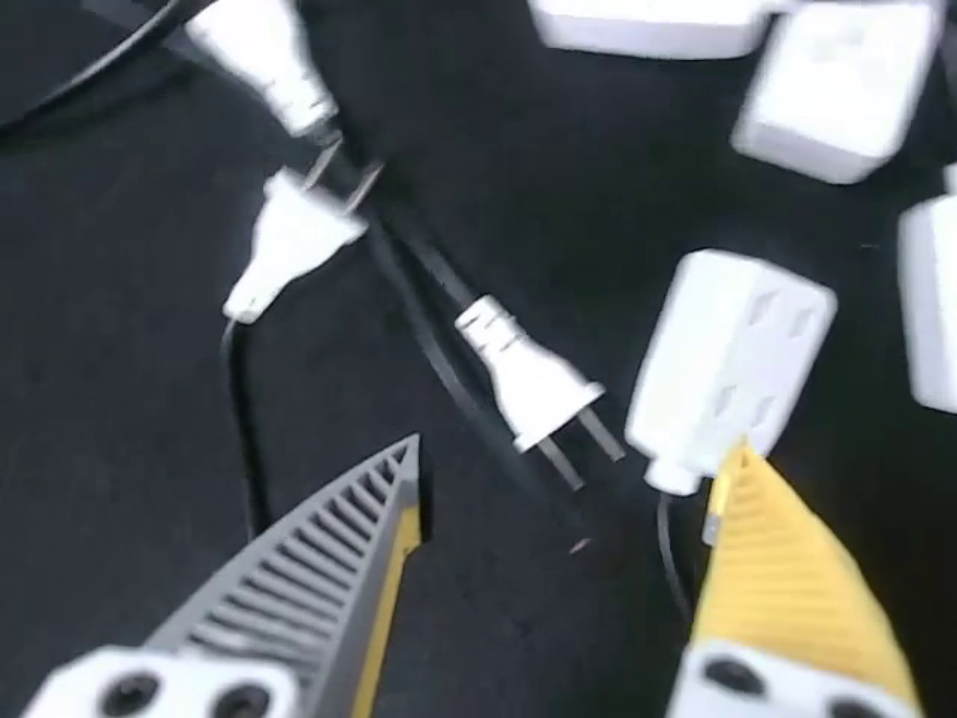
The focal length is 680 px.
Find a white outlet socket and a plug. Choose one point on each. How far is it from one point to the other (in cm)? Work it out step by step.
White outlet socket: at (835, 90), depth ≈ 15.4 cm
Plug: at (543, 392), depth ≈ 16.6 cm
Gap in the image plane ≈ 9.4 cm
Depth gap = 16.6 - 15.4 = 1.2 cm
Total distance = √(gap in the image plane² + depth gap²) = √(9.4² + 1.2²) = 9.5 cm
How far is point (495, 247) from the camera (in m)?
0.180
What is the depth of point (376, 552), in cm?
9.8
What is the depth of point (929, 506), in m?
0.169
